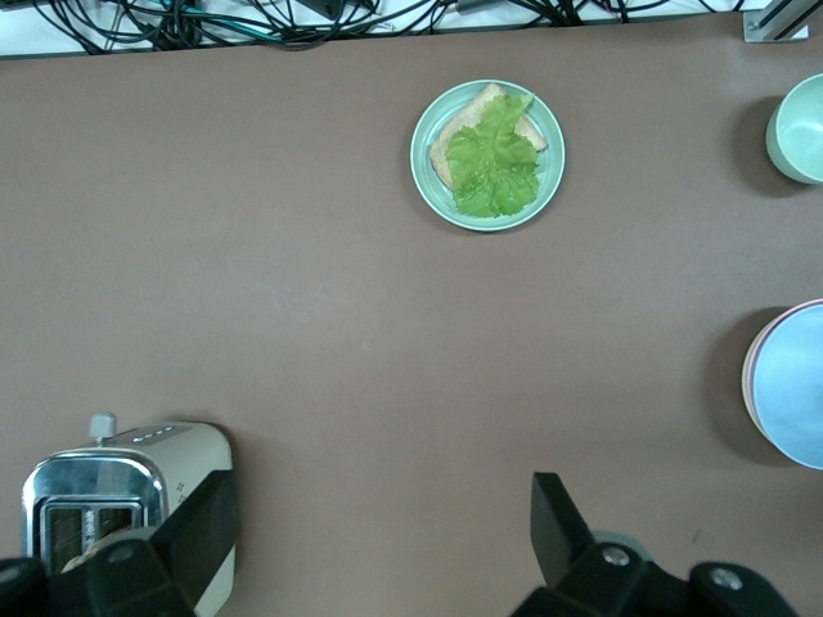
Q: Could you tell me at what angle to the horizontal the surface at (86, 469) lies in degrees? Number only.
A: 2
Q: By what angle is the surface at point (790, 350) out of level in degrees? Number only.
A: 3
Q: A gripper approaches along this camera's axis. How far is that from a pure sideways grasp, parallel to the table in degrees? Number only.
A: 86
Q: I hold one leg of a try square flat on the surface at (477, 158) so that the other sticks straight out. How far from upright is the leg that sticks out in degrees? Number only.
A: 15
